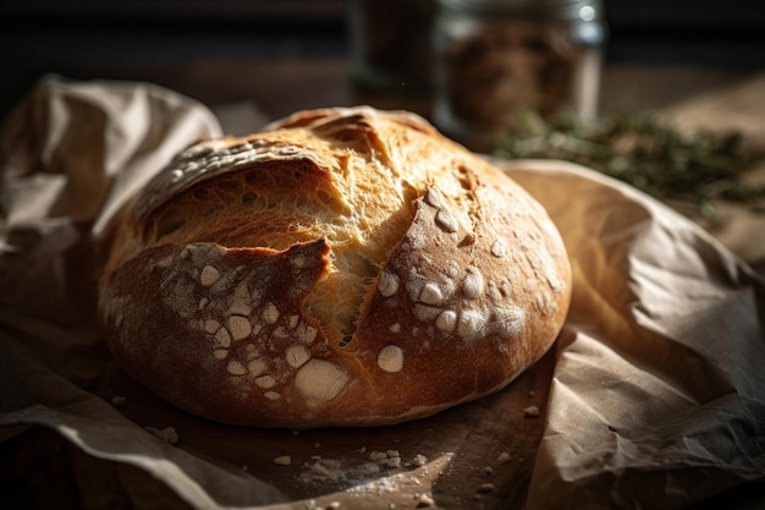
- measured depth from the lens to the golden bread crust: 706 mm
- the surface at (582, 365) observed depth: 748 mm
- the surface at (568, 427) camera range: 692 mm
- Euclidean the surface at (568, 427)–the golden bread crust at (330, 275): 127 mm
